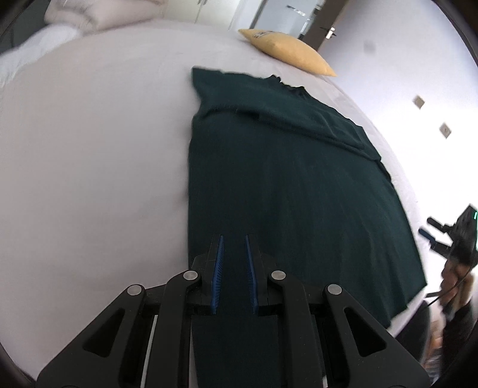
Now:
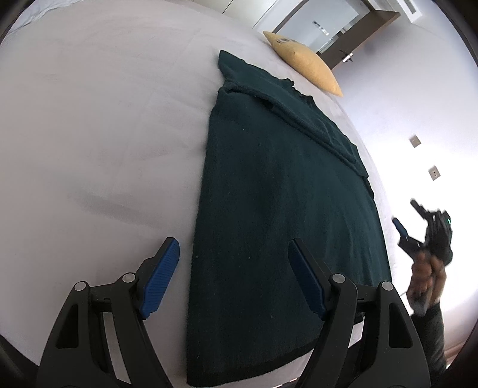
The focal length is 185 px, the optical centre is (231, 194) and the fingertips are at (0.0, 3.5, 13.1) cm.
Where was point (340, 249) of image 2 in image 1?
[360, 260]
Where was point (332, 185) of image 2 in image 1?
[342, 185]
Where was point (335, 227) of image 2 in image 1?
[351, 236]
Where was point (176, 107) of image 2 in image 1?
[149, 156]
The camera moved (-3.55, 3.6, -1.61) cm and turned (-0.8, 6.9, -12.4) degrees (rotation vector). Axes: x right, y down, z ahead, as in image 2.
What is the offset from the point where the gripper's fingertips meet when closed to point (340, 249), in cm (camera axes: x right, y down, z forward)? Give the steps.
Match in image 1: (360, 260)
Lens distortion: too large to triangulate
Depth by eye ~ 23.7 cm
Right of the camera ~ 16.6 cm
Down from the camera ~ 8.3 cm
Offset = (right, down, depth) - fingertips = (16.6, 8.3, 23.7) - (0.0, 3.5, 13.1) = (16.6, 4.8, 10.6) cm
Would closing now pinch that exact spot? no
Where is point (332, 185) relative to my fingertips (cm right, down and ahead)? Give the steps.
Match in image 1: (342, 185)
Lens distortion: too large to triangulate
Depth by eye ~ 30.9 cm
Right of the camera ~ 18.9 cm
Down from the camera ~ -1.6 cm
Offset = (right, down, depth) - fingertips = (18.9, -1.6, 30.9) - (0.0, 3.5, 13.1) = (18.9, -5.1, 17.8) cm
Would closing now pinch that exact spot? no
